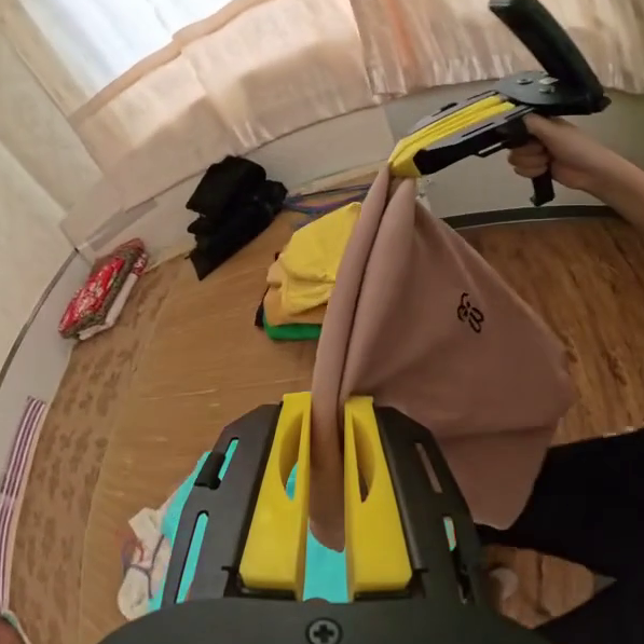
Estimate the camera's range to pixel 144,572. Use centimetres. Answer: Roughly 44 cm
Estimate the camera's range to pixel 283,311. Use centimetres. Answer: Roughly 60 cm
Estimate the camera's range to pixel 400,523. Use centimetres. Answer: Roughly 6 cm
